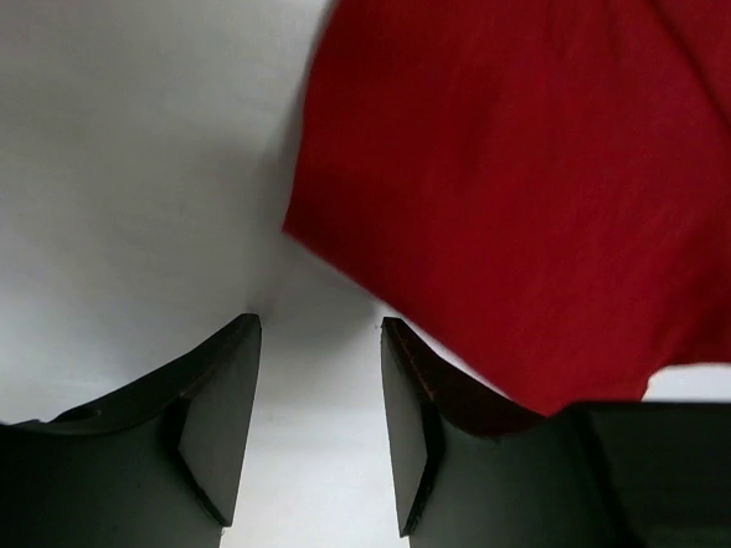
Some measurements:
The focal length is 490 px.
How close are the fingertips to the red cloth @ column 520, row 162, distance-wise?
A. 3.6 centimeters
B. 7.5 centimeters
B.
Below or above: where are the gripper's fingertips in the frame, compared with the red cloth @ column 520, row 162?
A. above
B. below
B.
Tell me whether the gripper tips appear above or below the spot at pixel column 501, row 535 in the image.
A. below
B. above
B.
